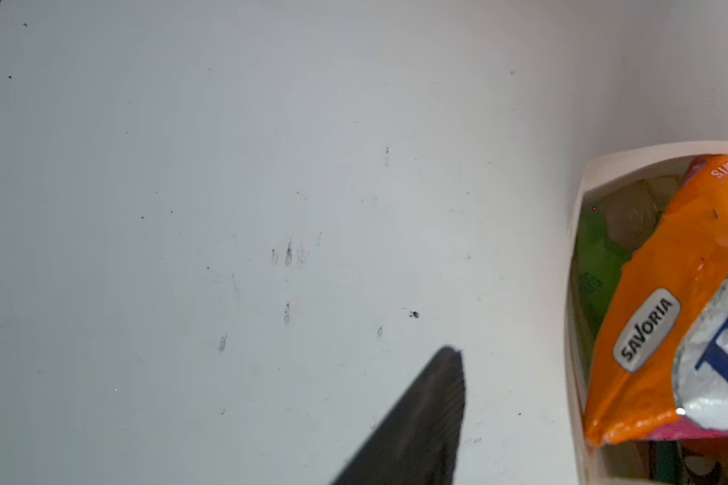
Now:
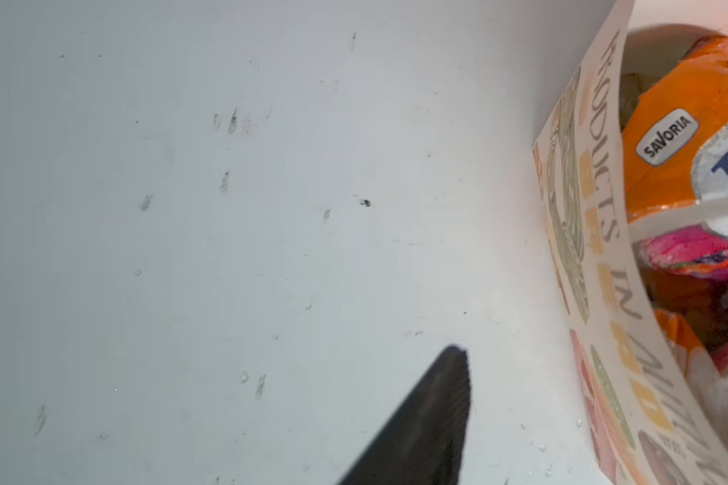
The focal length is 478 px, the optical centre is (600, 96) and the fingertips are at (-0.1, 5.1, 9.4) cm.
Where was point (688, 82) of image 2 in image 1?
[668, 250]
